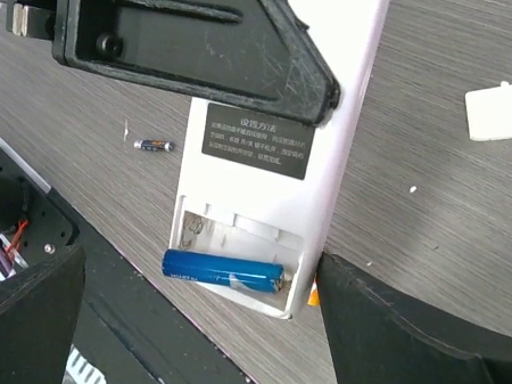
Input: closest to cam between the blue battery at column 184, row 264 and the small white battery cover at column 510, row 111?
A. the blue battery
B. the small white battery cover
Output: A
